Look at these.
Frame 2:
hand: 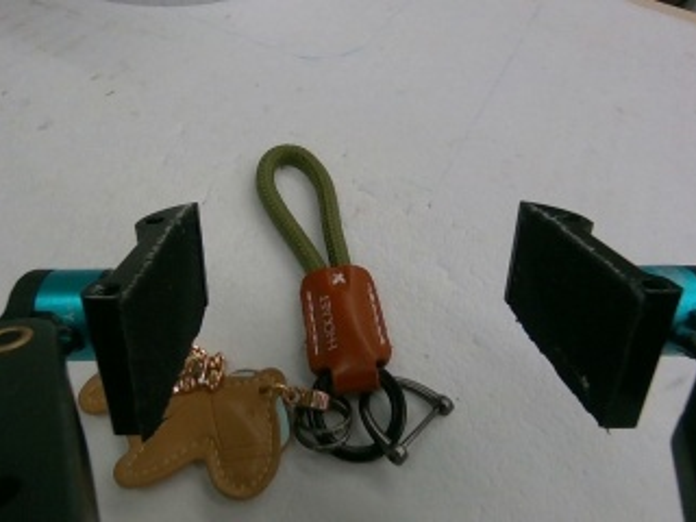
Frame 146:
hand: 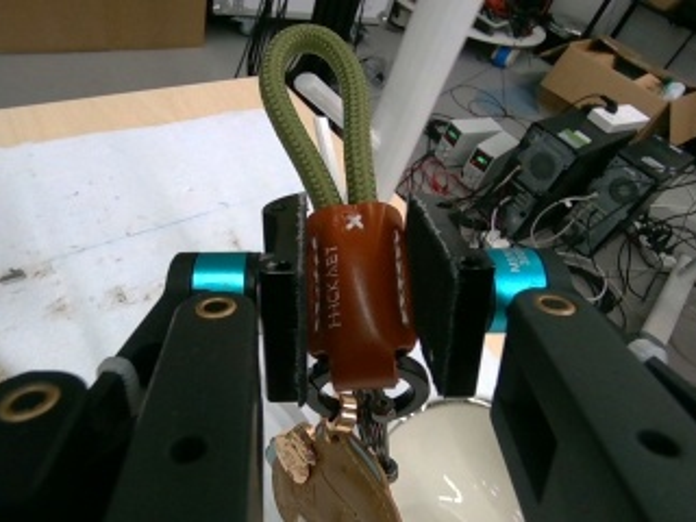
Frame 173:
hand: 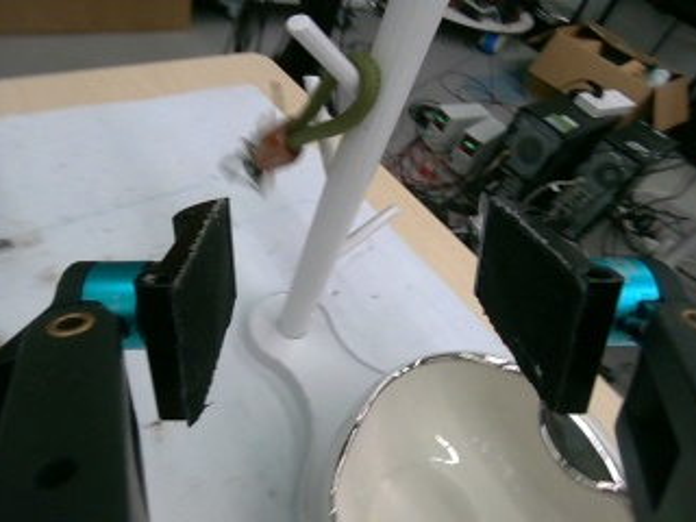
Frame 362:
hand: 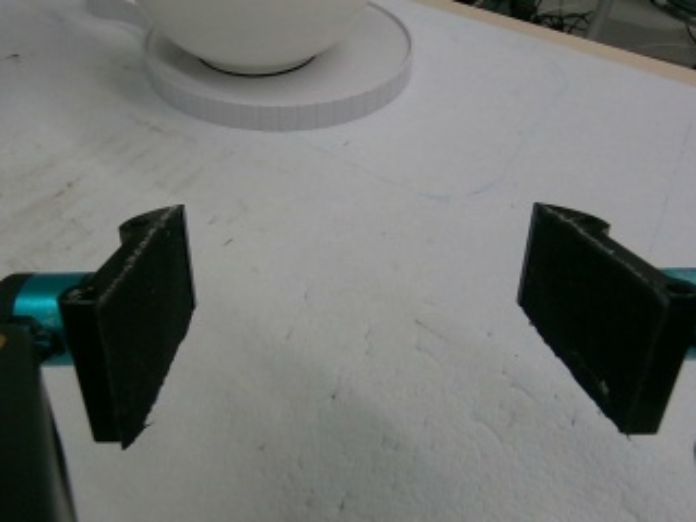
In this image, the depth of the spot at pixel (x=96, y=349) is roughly seven centimetres.
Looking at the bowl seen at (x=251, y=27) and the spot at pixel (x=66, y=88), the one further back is the spot at pixel (x=66, y=88).
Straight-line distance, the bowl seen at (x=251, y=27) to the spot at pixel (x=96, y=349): nineteen centimetres.
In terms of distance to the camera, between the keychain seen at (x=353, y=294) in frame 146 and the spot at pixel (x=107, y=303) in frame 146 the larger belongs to the spot at pixel (x=107, y=303) in frame 146.
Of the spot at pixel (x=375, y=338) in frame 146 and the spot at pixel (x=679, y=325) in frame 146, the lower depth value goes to the spot at pixel (x=375, y=338) in frame 146.
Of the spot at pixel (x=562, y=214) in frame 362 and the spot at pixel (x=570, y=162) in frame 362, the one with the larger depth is the spot at pixel (x=570, y=162) in frame 362.
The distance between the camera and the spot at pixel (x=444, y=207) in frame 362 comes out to twenty-two centimetres.
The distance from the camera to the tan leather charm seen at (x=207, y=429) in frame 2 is twelve centimetres.
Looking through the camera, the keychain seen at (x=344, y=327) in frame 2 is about fourteen centimetres away.
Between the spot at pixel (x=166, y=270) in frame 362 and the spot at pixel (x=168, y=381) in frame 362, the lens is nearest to the spot at pixel (x=166, y=270) in frame 362.
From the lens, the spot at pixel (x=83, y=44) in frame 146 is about one hundred sixty-six centimetres away.
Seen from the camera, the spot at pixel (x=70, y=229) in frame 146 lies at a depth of thirty-four centimetres.
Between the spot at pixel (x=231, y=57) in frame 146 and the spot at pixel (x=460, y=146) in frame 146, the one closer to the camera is the spot at pixel (x=460, y=146) in frame 146.
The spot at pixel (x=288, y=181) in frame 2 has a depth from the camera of nineteen centimetres.
